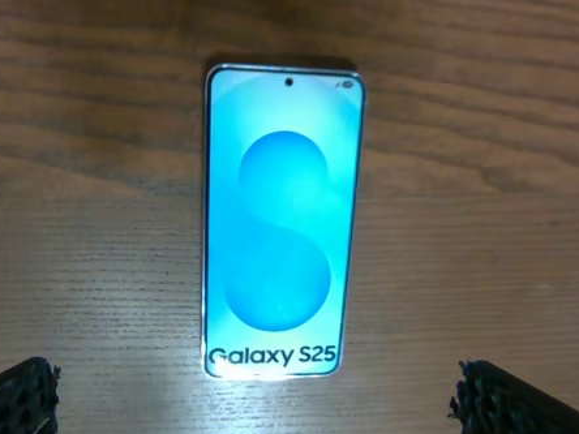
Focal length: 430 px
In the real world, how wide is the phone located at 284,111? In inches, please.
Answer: 2.7 in.
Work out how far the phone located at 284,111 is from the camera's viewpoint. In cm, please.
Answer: 18.1 cm.
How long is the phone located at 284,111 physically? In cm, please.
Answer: 14.7 cm.
